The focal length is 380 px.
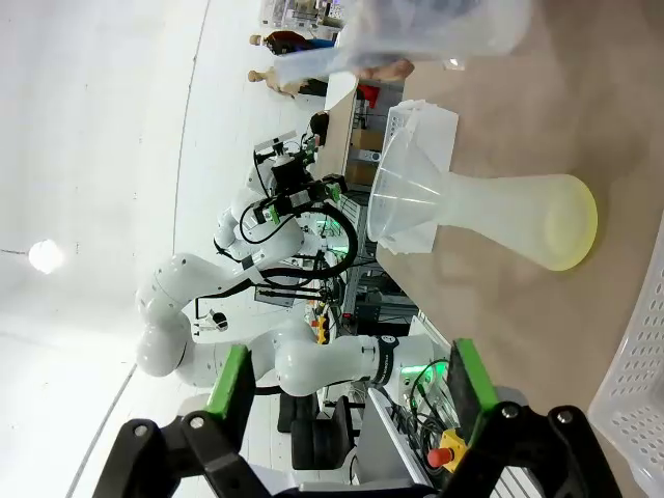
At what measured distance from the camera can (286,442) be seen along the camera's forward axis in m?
2.987

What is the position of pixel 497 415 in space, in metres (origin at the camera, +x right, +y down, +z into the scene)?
(0.045, 0.044, 0.090)

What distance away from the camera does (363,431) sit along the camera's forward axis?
1.177 meters

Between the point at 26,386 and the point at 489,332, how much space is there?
397.2 centimetres

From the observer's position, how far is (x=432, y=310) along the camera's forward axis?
66.8 cm

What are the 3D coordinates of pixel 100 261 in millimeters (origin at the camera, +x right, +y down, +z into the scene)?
(-2952, 82, 4104)

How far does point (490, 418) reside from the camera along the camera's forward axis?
8.9 centimetres

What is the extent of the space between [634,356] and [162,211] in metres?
4.562

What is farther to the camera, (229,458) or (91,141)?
(91,141)

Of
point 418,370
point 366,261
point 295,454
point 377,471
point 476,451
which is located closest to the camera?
point 476,451

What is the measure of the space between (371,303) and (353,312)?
12.0 centimetres

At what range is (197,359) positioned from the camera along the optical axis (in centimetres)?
82.2

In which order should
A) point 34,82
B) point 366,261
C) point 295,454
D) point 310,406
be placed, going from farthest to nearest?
point 34,82 > point 310,406 > point 295,454 > point 366,261

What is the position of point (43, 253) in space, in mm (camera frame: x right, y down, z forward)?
(-3707, -23, 3767)

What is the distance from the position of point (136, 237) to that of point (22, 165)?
189.0 cm

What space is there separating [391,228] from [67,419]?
349.0 cm

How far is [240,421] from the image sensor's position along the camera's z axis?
112 mm

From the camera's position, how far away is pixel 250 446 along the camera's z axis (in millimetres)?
2847

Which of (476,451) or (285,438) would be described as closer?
(476,451)

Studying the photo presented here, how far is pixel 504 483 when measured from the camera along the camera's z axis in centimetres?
55.2

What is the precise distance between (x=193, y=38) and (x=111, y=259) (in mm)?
2838

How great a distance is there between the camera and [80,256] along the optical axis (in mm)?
4006

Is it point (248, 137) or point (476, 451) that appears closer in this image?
point (476, 451)
